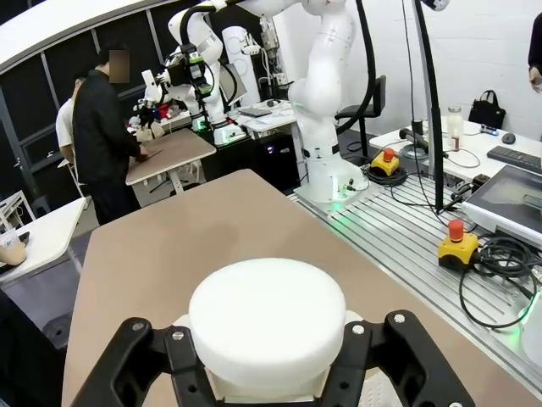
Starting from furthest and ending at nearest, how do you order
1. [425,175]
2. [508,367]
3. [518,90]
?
[518,90] → [425,175] → [508,367]

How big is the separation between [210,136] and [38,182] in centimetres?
382.0

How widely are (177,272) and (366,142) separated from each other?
2.800m

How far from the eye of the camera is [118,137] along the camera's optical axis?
1.726 meters

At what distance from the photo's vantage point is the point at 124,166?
1.891m

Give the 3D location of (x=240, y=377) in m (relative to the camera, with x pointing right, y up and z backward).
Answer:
(-0.008, -0.047, -0.077)

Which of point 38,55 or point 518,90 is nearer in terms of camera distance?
point 518,90

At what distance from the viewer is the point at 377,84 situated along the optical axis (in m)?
2.479

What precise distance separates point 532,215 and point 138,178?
6.206ft

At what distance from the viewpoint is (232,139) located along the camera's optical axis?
198.6 cm

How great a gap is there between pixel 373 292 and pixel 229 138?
171.4 cm

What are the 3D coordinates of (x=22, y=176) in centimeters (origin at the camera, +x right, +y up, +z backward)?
(-409.5, 53.3, -388.2)

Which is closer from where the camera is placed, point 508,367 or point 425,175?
point 508,367

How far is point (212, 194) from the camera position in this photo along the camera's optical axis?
3.122 feet

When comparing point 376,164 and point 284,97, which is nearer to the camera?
point 376,164

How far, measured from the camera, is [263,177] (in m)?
2.864

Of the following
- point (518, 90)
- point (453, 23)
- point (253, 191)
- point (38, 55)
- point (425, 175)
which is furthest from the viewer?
point (38, 55)

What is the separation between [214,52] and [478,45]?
227.0 centimetres

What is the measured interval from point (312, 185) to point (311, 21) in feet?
11.866

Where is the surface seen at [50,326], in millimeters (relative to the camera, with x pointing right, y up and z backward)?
(-1126, -605, -1205)

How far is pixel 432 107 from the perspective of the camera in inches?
24.35

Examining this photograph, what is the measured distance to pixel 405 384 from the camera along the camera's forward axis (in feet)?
0.285

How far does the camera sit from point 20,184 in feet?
12.782
